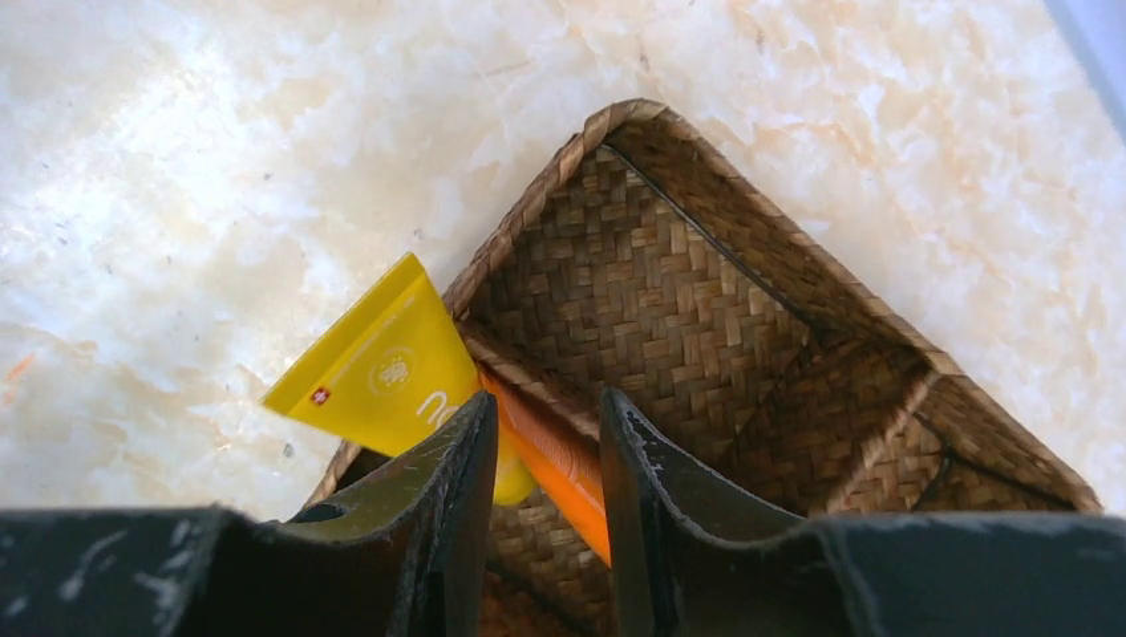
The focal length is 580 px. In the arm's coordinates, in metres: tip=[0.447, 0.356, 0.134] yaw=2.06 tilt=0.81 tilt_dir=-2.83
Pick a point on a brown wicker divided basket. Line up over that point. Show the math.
Brown wicker divided basket: pixel (647, 285)
Spot straight below the gripper: (529, 378)
Offset right in the picture ≈ 0.064 m
Offset up in the picture ≈ 0.029 m
Picture right, in the arm's axes = (cos(yaw), sin(yaw)) = (cos(2.06), sin(2.06)) = (-0.470, 0.883)
Picture up, in the arm's axes = (-sin(yaw), cos(yaw)) = (-0.883, -0.470)
Move = offset right · picture right + offset up · picture up = 0.064 · (-0.470, 0.883) + 0.029 · (-0.883, -0.470) = (-0.056, 0.043) m
New position = tip + move = (0.447, 0.356) + (-0.056, 0.043) = (0.391, 0.399) m
Length of the move = √((-0.056)² + 0.043²) = 0.071 m
Lined up to begin with (within 0.02 m)? 0.071 ≥ 0.02, so no
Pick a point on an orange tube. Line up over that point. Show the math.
Orange tube: pixel (557, 454)
Spot straight below the gripper: (529, 378)
Offset right in the picture ≈ 0.009 m
Offset up in the picture ≈ -0.025 m
Picture right, in the arm's axes = (cos(yaw), sin(yaw)) = (cos(2.06), sin(2.06)) = (-0.470, 0.883)
Picture up, in the arm's axes = (-sin(yaw), cos(yaw)) = (-0.883, -0.470)
Move = offset right · picture right + offset up · picture up = 0.009 · (-0.470, 0.883) + (-0.025) · (-0.883, -0.470) = (0.018, 0.020) m
New position = tip + move = (0.447, 0.356) + (0.018, 0.020) = (0.465, 0.376) m
Length of the move = √(0.018² + 0.020²) = 0.027 m
Lined up to begin with (within 0.02 m)? 0.027 ≥ 0.02, so no
